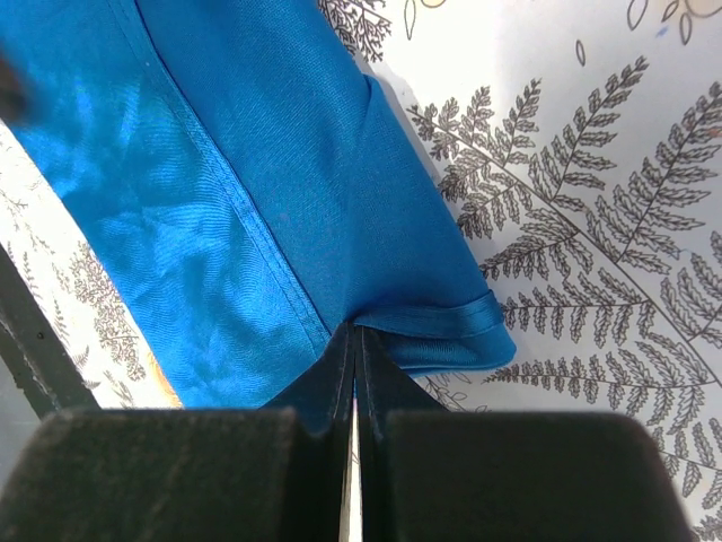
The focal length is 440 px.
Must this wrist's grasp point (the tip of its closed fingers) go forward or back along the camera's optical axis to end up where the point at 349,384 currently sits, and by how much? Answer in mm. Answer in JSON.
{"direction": "back", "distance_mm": 57}

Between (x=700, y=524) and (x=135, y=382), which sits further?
(x=135, y=382)

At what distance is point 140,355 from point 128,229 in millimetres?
86

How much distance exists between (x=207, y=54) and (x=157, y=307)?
0.366ft

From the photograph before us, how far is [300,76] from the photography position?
0.414 ft

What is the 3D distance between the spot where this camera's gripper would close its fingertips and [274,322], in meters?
0.035

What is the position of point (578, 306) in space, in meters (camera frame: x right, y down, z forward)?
(0.057, 0.008, 0.115)

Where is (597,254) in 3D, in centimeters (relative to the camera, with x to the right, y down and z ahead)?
(5.8, -0.5, 10.8)

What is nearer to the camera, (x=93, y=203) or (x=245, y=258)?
(x=245, y=258)

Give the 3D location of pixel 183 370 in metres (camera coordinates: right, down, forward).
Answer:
(-0.082, 0.044, 0.203)

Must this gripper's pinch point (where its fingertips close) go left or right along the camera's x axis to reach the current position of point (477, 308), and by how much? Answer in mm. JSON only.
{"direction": "right", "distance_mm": 33}

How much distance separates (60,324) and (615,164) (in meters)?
0.326

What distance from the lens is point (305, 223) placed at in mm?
143

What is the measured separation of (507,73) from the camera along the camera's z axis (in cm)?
10.5

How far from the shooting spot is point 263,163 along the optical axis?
0.144 metres

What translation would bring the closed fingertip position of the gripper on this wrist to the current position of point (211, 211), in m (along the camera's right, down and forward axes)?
(-0.054, -0.043, 0.015)

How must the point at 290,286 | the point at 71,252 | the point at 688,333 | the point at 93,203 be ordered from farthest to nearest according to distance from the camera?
the point at 71,252 > the point at 93,203 > the point at 290,286 > the point at 688,333

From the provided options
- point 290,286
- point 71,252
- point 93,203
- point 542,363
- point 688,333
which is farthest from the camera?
point 71,252

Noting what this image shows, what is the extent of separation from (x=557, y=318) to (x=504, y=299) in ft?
0.048

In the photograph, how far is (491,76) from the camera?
4.22 inches

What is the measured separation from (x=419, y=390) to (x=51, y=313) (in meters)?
0.299

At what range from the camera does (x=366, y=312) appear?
0.446ft

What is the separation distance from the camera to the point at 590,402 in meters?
0.122

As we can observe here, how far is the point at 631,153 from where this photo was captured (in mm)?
98

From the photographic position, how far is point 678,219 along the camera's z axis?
0.097 meters

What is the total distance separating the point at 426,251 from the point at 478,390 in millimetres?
50

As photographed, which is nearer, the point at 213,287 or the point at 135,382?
the point at 213,287
